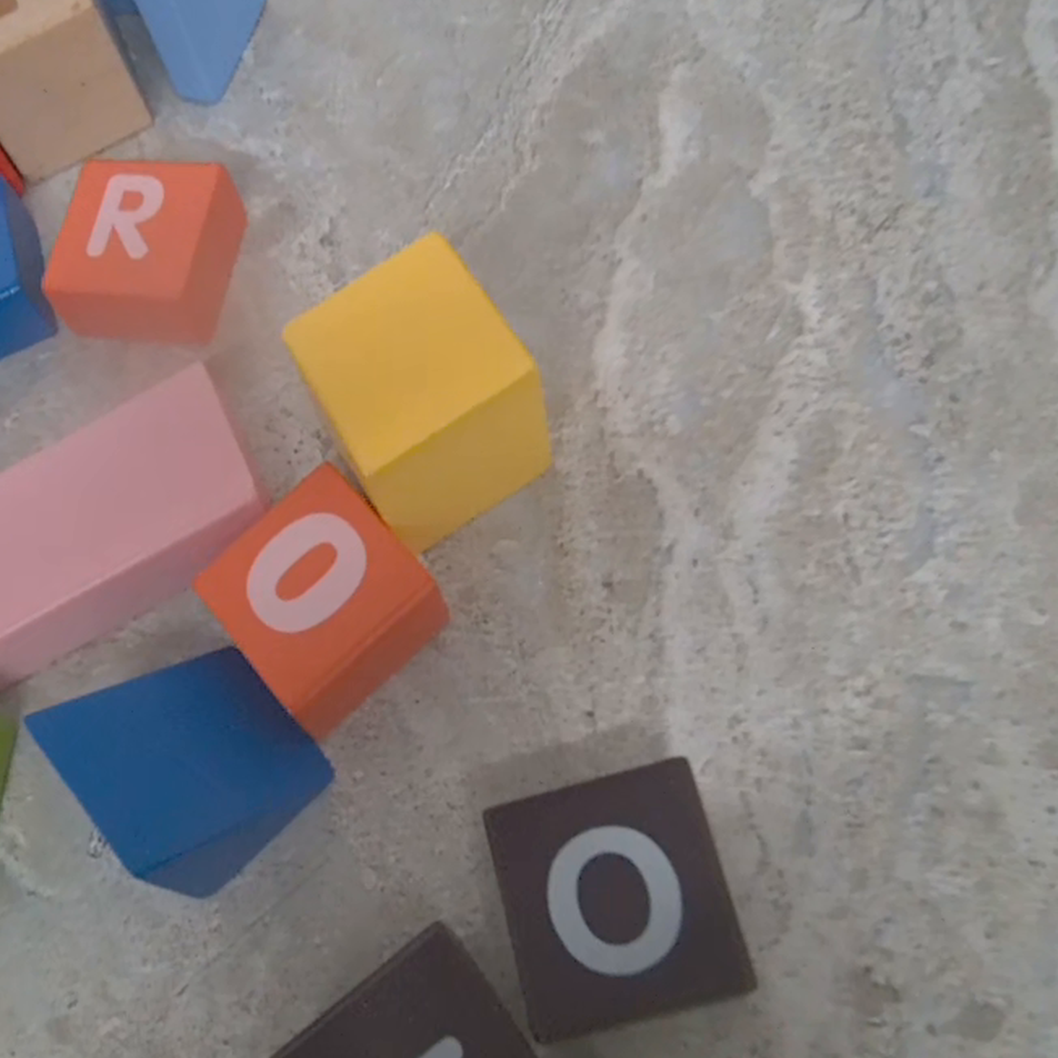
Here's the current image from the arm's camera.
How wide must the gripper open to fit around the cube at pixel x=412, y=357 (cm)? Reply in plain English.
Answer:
Close to 3.0 cm.
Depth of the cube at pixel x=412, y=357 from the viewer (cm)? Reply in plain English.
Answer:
It's roughly 16.7 cm from the lens.
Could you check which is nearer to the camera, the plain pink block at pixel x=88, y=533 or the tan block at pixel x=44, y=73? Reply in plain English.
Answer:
Closer: the plain pink block
